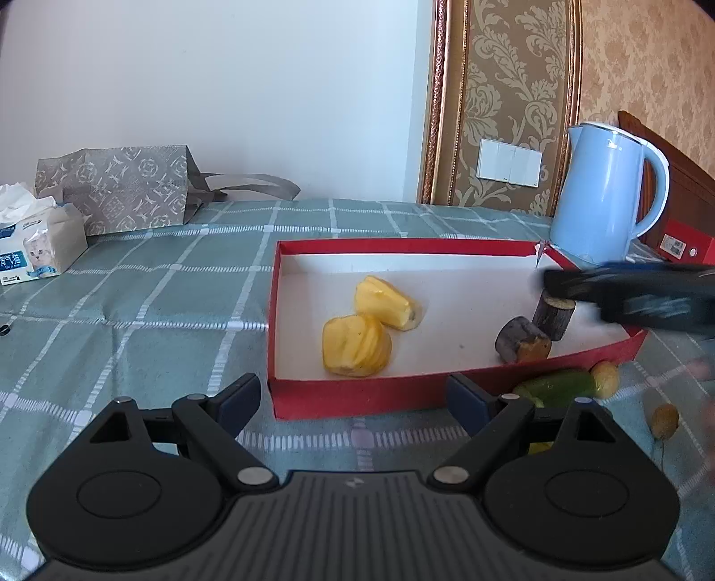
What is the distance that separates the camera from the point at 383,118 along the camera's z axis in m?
0.669

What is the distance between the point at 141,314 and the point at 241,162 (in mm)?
537

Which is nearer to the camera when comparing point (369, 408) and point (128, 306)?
point (369, 408)

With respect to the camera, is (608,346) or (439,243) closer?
(608,346)

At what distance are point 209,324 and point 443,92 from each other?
608 millimetres

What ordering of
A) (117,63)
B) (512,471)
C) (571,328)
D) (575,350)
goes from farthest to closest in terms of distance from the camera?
(117,63) → (571,328) → (575,350) → (512,471)

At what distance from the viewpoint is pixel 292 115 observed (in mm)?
642

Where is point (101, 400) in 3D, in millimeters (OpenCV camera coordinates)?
(-167, 67, 167)

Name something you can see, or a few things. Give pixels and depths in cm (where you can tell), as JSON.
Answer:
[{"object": "green fruit", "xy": [559, 387], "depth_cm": 16.8}, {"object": "shallow red box", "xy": [358, 393], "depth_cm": 17.0}, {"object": "patterned bag", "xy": [121, 192], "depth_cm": 38.4}, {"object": "tissue pack", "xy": [36, 242]}, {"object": "light blue kettle", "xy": [603, 197], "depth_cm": 41.0}]

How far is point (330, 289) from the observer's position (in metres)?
0.303

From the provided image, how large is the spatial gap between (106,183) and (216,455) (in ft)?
1.632

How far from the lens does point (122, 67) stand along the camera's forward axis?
1.626 ft

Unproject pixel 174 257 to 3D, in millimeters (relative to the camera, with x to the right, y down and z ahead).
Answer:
(-210, -49, 349)

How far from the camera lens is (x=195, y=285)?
0.298 meters

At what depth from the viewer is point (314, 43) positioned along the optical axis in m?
0.563

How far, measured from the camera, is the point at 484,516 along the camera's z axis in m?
0.048

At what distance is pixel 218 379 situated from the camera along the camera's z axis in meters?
0.198

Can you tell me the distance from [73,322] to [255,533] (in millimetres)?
305
